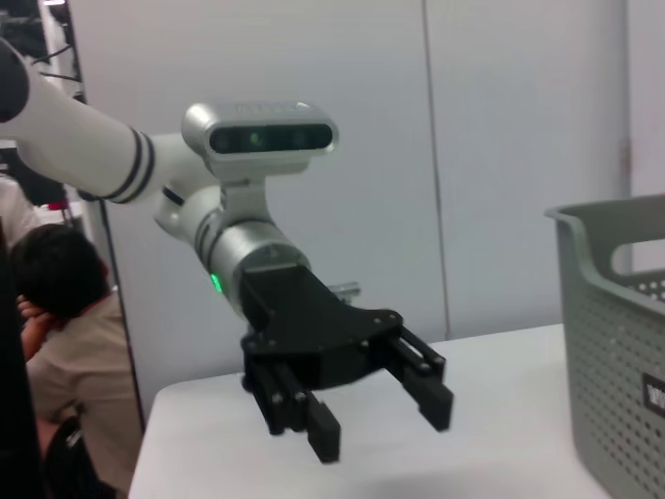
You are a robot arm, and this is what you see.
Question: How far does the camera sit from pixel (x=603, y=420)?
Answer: about 43.8 centimeters

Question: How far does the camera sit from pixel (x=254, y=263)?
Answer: about 42.9 centimeters

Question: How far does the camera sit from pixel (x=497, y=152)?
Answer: about 80.0 centimeters

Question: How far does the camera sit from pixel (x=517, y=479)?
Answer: about 48.4 centimeters

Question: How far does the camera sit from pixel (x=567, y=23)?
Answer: about 78.5 centimeters

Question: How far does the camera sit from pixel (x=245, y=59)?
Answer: about 72.1 centimeters

